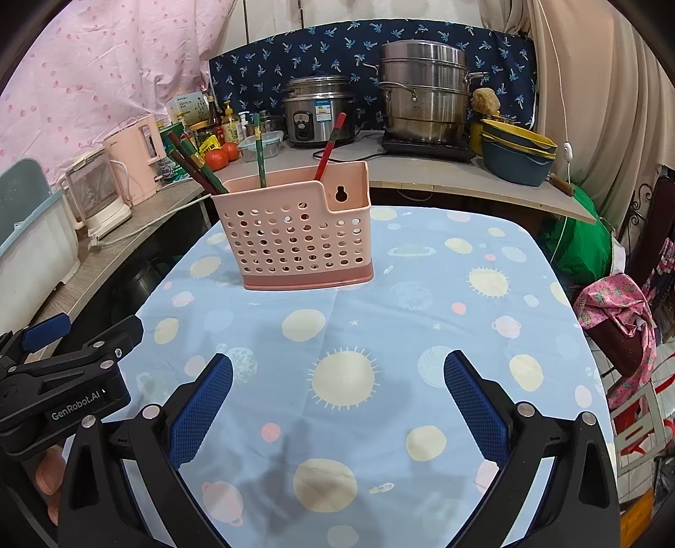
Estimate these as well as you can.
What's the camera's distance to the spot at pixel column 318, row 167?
roughly 11.7 in
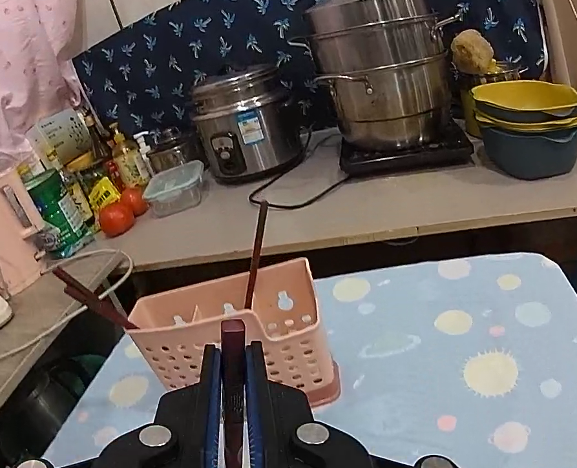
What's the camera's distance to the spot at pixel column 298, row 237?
roughly 26.4 in
